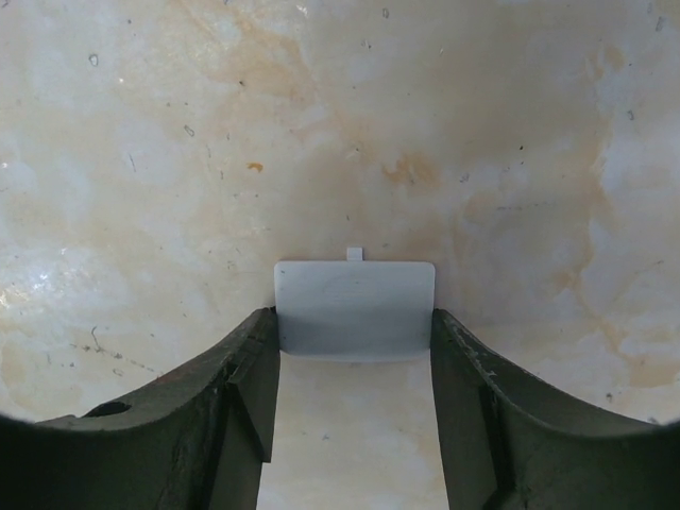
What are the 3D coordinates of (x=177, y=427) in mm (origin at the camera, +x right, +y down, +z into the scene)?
(-23, 24, 65)

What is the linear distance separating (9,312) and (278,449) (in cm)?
10.5

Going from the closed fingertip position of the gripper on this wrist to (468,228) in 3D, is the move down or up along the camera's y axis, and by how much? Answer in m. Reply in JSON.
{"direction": "up", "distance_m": 0.029}

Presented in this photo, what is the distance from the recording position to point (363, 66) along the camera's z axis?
0.391 feet

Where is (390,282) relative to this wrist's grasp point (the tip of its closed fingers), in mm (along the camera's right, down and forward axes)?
(11, -13, -7)

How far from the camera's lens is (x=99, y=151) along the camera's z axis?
13.3 cm

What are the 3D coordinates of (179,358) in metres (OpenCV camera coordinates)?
(-0.055, 0.036, 0.162)

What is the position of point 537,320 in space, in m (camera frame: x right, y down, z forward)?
(0.065, 0.022, 0.148)

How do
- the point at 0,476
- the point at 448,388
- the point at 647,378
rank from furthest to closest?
the point at 647,378 → the point at 448,388 → the point at 0,476

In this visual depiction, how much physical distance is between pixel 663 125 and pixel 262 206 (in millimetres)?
114

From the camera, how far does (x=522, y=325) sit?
0.488ft

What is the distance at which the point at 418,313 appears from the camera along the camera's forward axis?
5.66 inches

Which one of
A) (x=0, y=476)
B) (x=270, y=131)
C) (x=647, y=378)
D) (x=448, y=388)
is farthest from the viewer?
(x=647, y=378)

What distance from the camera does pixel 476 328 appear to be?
150mm

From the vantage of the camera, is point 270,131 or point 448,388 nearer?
point 448,388

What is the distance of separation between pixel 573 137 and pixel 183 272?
0.122 m

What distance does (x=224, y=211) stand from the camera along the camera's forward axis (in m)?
0.138

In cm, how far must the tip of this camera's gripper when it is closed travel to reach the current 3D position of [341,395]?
3.4

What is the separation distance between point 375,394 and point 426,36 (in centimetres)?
11.6

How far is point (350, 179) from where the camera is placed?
13.2 cm

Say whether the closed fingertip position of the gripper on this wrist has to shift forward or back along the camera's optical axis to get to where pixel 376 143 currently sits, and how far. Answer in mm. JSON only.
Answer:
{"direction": "back", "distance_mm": 22}

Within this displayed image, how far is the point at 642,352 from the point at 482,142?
94 millimetres

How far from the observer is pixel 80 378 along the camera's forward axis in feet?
0.551

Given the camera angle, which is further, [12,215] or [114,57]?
[12,215]

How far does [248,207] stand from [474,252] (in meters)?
0.069

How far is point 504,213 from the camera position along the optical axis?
0.133 meters

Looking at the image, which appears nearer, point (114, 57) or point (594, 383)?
point (114, 57)
